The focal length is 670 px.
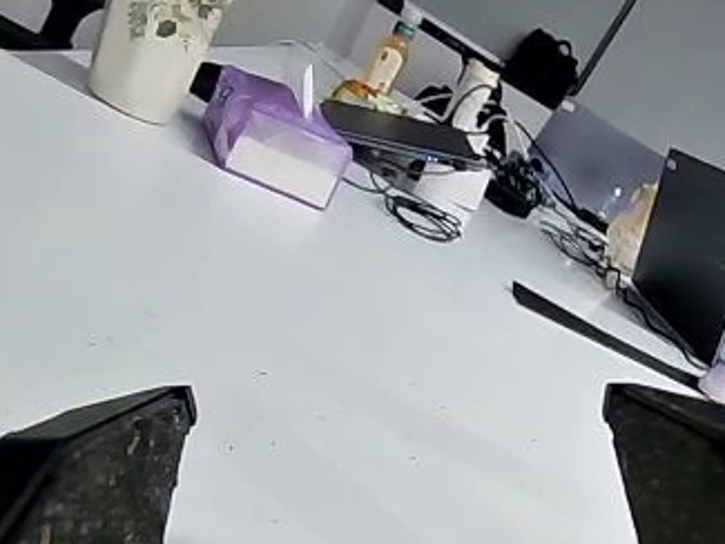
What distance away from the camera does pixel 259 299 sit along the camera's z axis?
379mm

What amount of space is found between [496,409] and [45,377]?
26.5 centimetres

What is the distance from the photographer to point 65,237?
13.11 inches

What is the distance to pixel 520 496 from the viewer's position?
1.088 ft

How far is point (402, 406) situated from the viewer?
352 millimetres

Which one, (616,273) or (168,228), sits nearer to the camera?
(168,228)

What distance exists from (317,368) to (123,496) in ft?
0.87

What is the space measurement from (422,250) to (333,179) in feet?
0.41

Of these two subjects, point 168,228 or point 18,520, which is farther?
point 168,228

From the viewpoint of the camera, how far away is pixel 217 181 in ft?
1.71

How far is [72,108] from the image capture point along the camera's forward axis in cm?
49.5

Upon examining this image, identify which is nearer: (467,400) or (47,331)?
(47,331)

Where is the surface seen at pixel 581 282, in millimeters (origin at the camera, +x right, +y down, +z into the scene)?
(315, 16, 970)

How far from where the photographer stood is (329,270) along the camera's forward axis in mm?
478

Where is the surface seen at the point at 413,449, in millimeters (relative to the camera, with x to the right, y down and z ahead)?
(25, 86, 319)

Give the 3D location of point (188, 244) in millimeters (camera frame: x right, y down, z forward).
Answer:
(-99, -15, 395)

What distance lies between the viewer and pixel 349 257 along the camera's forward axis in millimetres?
524

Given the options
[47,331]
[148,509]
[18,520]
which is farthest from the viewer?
[47,331]

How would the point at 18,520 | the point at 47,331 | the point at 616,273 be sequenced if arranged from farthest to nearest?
the point at 616,273, the point at 47,331, the point at 18,520

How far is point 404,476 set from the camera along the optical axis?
0.30m

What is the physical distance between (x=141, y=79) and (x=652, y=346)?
2.095ft

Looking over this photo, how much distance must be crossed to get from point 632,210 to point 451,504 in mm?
1072

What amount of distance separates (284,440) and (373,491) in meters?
0.04
